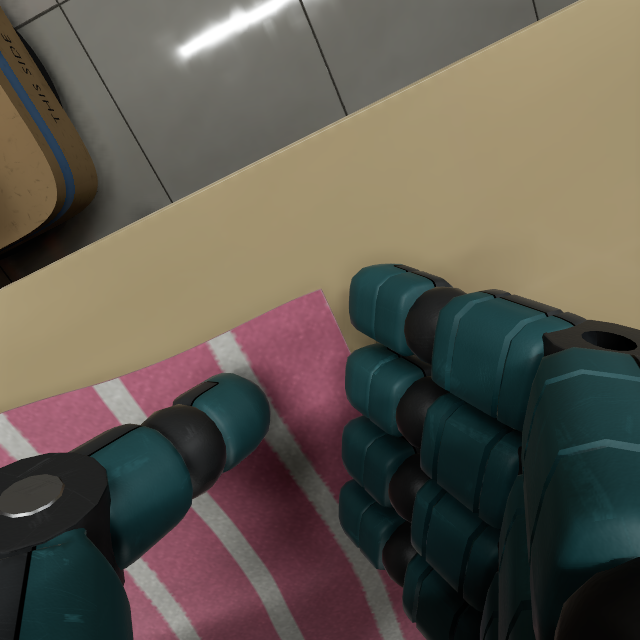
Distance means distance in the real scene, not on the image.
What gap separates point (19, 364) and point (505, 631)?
0.191 m

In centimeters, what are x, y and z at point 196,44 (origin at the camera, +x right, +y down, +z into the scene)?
(-23.1, -51.6, 89.0)

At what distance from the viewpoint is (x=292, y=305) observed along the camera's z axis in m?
0.186

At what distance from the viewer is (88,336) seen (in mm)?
188

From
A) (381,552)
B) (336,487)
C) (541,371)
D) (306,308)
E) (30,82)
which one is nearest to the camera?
(541,371)

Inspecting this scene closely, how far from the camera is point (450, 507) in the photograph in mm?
131

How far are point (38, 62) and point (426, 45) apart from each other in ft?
2.373

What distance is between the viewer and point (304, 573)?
237mm

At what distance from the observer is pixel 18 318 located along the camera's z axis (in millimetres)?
184

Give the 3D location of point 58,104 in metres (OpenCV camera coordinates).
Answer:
(-0.490, -0.403, 0.889)

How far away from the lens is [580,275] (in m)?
0.190

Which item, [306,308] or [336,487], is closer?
[306,308]

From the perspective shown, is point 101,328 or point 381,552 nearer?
point 381,552

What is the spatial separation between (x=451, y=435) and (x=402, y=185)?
3.72 inches

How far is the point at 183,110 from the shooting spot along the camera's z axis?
0.929 metres

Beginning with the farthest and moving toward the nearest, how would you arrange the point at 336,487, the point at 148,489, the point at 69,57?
the point at 69,57, the point at 336,487, the point at 148,489

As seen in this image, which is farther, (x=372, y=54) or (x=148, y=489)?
(x=372, y=54)

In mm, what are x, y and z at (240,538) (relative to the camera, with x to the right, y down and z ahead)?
(-38, 105, 228)

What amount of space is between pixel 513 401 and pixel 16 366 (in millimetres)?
186

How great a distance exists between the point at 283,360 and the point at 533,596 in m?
0.140

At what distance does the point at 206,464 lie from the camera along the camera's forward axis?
13.7cm

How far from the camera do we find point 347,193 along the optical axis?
173mm

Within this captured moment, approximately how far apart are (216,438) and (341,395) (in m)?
0.073
